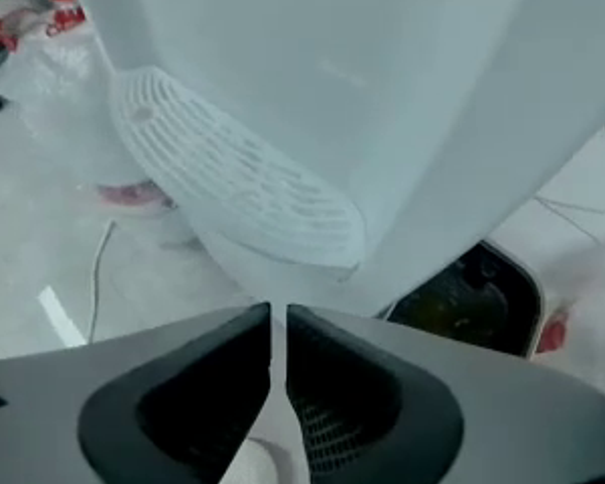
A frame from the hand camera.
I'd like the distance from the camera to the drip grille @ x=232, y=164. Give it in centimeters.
17.0
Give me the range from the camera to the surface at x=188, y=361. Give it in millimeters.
75
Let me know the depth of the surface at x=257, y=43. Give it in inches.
4.5
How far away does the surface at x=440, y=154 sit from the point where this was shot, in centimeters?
8.6
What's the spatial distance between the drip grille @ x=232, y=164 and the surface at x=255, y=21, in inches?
3.3
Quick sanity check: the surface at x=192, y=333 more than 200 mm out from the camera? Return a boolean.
false
